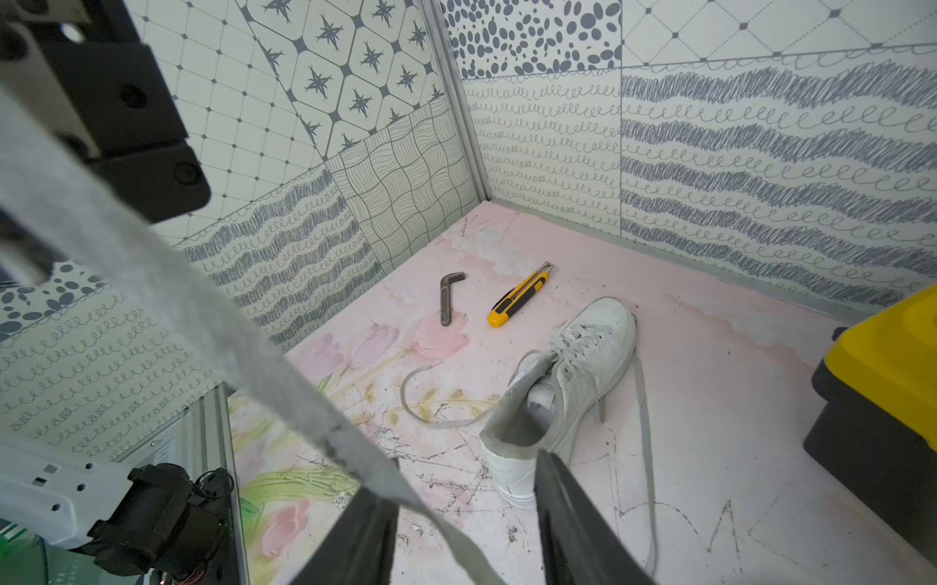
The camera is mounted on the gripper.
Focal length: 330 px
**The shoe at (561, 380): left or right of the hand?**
right

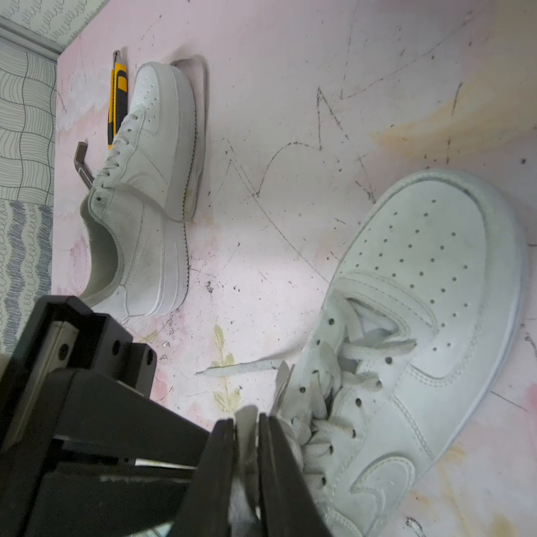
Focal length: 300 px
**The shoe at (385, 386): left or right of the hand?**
right

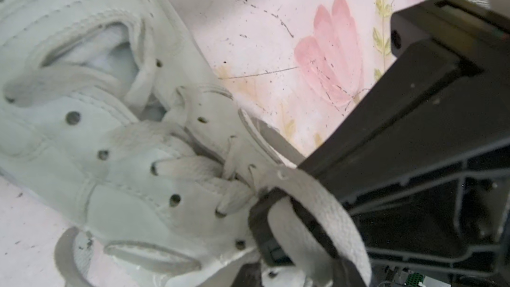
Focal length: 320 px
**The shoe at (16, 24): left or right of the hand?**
left

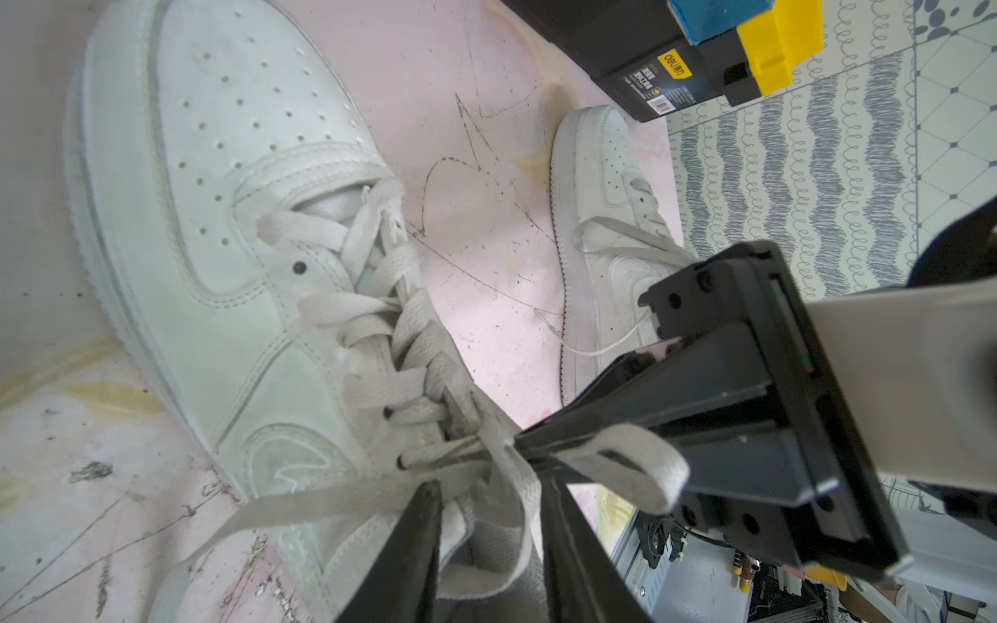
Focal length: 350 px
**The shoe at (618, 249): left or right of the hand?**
right

